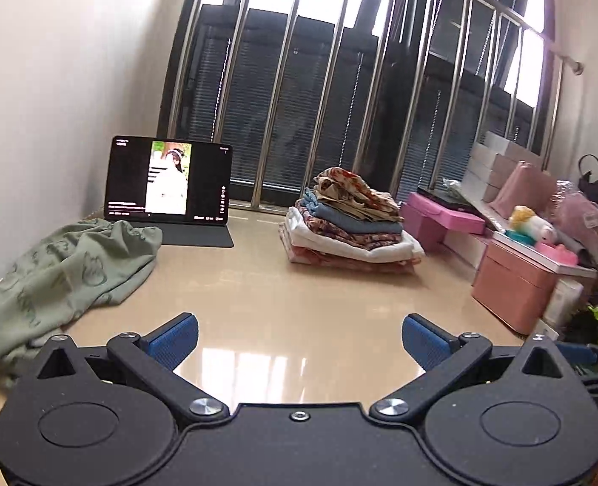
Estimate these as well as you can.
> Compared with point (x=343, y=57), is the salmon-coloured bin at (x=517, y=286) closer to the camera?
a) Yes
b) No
a
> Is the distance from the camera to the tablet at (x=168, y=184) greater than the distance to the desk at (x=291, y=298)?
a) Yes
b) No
a
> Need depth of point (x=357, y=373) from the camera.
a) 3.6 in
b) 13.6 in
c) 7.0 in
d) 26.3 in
b
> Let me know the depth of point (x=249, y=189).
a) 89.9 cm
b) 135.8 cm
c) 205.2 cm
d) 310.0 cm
a
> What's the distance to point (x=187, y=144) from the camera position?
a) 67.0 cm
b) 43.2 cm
a
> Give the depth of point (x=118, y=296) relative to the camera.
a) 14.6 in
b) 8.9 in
a
